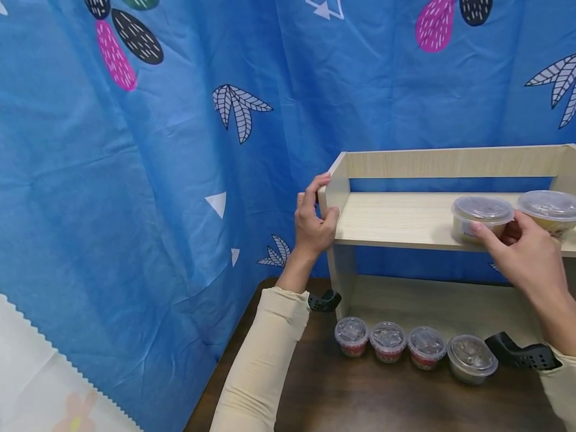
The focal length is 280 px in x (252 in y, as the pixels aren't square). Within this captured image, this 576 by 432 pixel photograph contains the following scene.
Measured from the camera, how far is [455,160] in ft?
1.601

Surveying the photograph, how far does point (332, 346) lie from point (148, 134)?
22.20 inches

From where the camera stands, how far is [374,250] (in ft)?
2.389

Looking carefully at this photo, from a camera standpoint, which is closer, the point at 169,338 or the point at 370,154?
the point at 169,338

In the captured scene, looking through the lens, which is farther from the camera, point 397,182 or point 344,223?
point 397,182

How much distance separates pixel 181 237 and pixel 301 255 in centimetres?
19.6

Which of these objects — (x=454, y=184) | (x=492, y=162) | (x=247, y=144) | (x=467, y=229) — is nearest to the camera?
(x=467, y=229)

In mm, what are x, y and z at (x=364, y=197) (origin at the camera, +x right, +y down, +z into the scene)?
(166, -44, 580)

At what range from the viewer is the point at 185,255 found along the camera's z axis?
47.1 centimetres

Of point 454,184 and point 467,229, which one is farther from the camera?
point 454,184

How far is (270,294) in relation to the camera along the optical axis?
1.326 ft

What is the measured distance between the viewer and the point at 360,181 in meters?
0.603

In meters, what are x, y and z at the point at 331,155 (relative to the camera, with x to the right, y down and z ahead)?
(0.094, -0.144, 0.584)

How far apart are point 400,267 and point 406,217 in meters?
0.280

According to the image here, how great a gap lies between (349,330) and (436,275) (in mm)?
293

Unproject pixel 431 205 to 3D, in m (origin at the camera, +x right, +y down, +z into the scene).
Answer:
(0.280, -0.024, 0.510)

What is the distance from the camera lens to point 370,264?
74.4 centimetres

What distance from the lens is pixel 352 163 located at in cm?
56.6

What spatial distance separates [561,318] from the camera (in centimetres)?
25.5

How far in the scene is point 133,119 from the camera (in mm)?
402

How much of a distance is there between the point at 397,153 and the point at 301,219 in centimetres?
26.4

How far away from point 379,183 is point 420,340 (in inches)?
14.16

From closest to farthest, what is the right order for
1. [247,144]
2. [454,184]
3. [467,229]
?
[467,229] → [454,184] → [247,144]
